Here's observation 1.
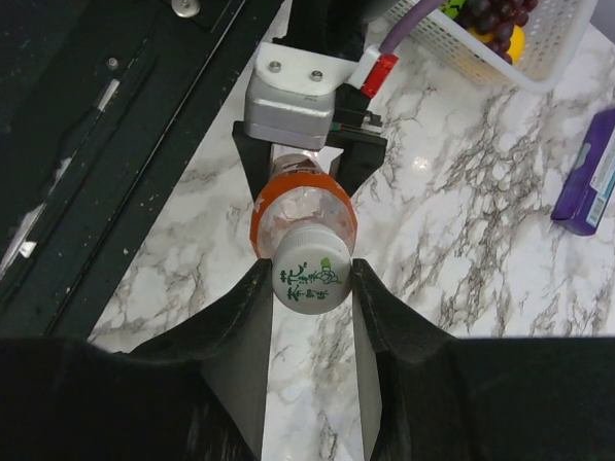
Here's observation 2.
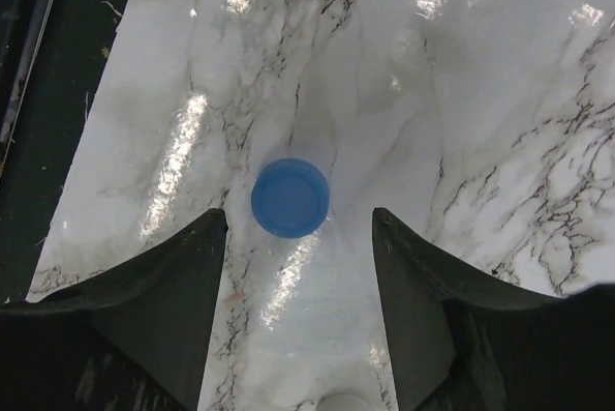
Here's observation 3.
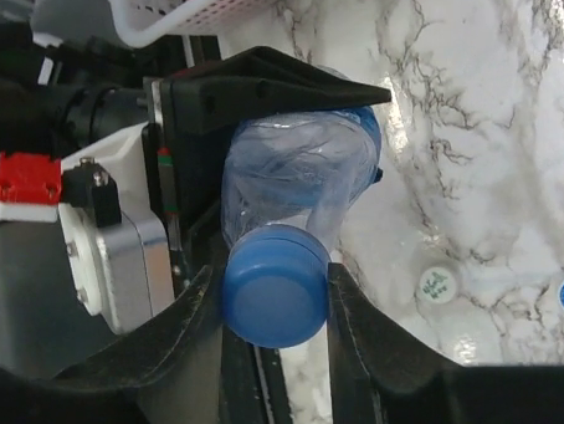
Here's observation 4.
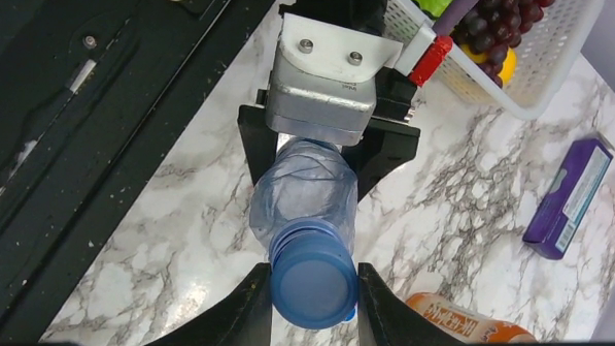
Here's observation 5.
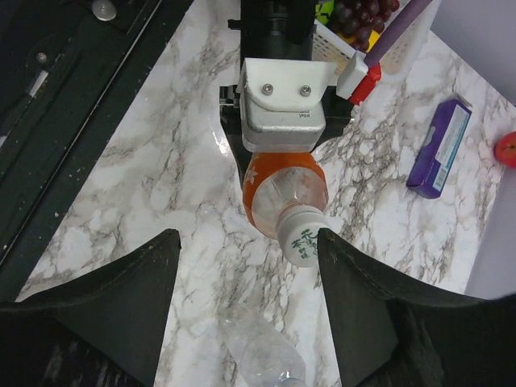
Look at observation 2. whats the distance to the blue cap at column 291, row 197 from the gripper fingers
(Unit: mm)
17 mm
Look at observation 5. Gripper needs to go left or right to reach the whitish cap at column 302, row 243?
right
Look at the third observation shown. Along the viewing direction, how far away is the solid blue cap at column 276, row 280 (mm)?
133 mm
